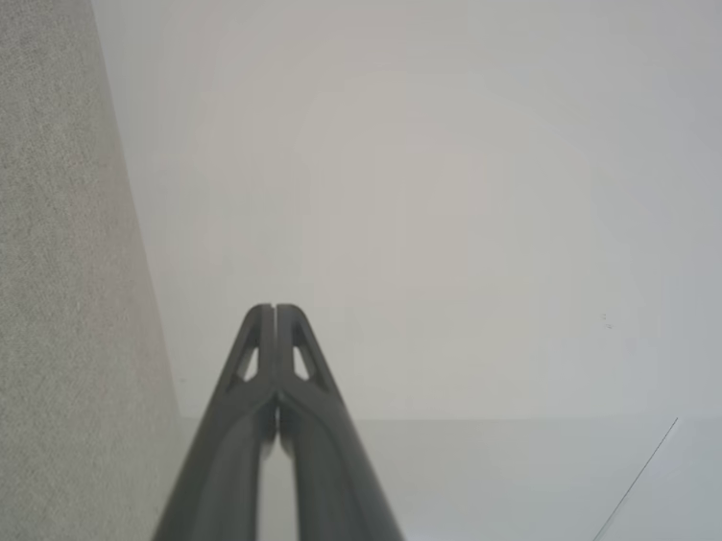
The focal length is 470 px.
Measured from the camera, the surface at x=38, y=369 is 0.220 metres away.
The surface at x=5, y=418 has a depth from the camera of 0.193 metres.
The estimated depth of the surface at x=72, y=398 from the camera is 0.257 metres.
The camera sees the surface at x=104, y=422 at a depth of 0.304 metres.
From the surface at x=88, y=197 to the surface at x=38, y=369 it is 0.114 metres.
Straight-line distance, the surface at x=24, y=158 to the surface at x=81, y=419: 0.160 metres.
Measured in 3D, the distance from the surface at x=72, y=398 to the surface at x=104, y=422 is 0.056 metres.
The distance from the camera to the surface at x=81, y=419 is 0.268 metres.
